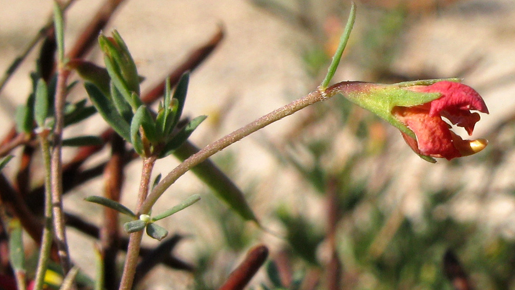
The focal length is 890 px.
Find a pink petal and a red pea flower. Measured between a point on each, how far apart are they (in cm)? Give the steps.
Pink petal: pixel (453, 97), depth ≈ 9.0 cm
Red pea flower: pixel (424, 113), depth ≈ 9.1 cm
Difference in the image plane ≈ 0.3 cm
Depth difference = 9.1 − 9.0 = 0.1 cm
Distance = √(difference in the image plane² + depth difference²) = √(0.3² + 0.1²) = 0.3 cm
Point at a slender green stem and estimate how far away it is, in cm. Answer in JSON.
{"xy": [57, 205], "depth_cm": 10.2}
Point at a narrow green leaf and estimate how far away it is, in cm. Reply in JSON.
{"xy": [340, 47], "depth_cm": 8.7}
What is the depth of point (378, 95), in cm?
9.1
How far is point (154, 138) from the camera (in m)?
0.095
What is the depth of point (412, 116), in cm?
9.2
